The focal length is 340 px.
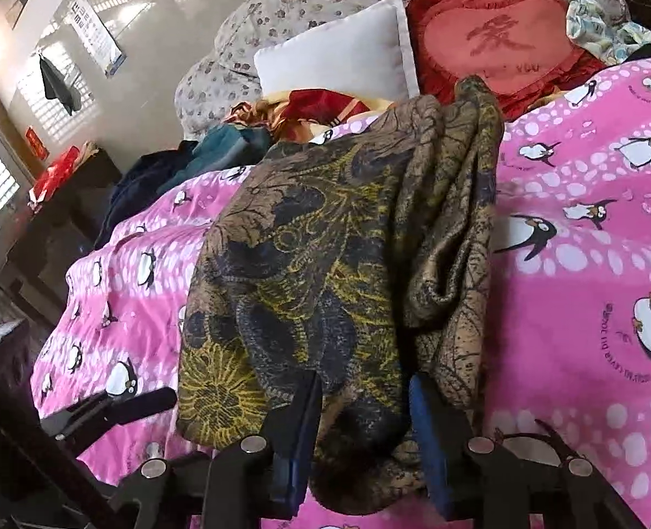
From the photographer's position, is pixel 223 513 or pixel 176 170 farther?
pixel 176 170

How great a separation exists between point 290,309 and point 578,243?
0.532ft

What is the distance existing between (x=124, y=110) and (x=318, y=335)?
1832 millimetres

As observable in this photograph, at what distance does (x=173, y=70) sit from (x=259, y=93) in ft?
2.302

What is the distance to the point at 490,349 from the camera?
159 mm

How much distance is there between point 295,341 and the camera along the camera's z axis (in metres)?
0.156

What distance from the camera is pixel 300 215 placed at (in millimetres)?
196

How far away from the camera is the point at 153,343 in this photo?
0.321 meters

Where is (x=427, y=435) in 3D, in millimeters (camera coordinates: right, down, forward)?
(26, 45, 78)

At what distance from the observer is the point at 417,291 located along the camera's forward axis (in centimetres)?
13.1

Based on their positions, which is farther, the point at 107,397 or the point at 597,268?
the point at 107,397

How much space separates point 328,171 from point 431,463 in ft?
0.580

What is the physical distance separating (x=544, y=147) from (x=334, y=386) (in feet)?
1.160

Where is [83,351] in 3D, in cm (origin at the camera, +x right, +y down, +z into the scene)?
(-36.0, 11.5, 38.8)

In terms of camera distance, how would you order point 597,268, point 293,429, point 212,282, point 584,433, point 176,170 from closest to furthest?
point 293,429 < point 584,433 < point 597,268 < point 212,282 < point 176,170

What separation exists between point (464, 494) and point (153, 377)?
0.318 m

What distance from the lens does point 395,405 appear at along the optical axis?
109 millimetres

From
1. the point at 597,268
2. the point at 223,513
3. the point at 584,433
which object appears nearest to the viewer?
the point at 223,513

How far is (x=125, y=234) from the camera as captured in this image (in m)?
0.592

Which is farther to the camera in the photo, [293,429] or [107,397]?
[107,397]

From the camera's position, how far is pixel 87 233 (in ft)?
7.294

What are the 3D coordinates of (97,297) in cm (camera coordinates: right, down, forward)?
(-36.6, 4.2, 44.7)

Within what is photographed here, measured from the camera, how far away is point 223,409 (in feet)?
0.571
